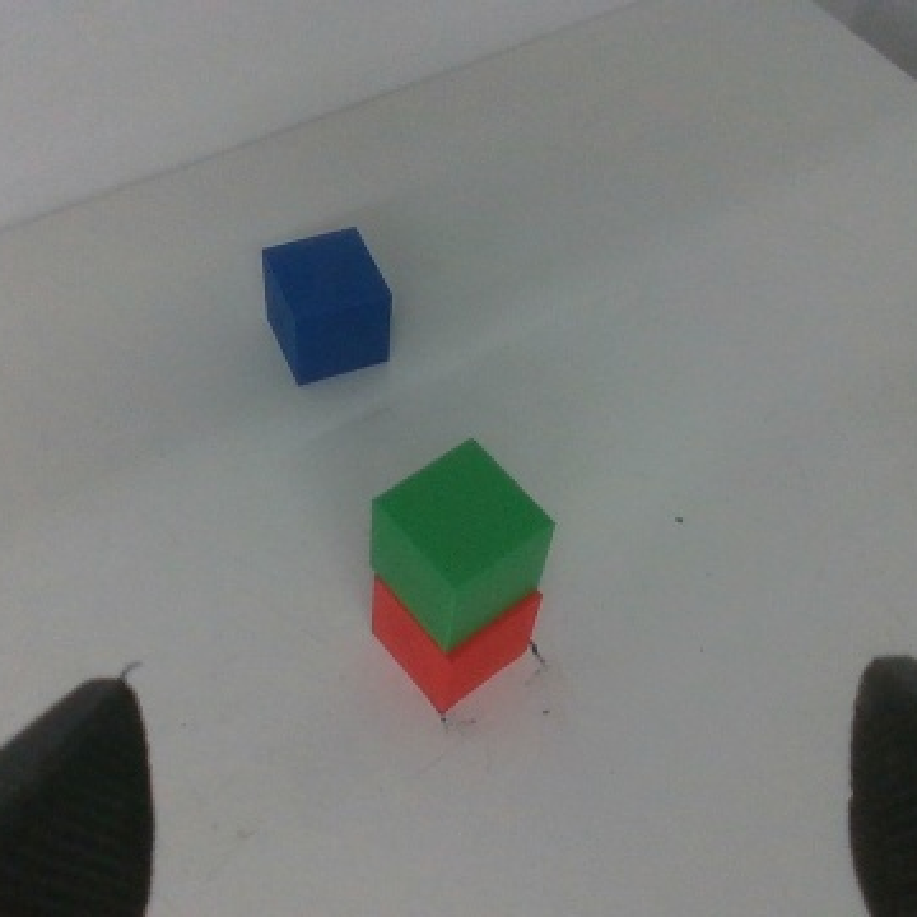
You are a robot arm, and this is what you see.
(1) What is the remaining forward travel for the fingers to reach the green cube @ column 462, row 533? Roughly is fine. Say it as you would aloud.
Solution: twenty-eight centimetres
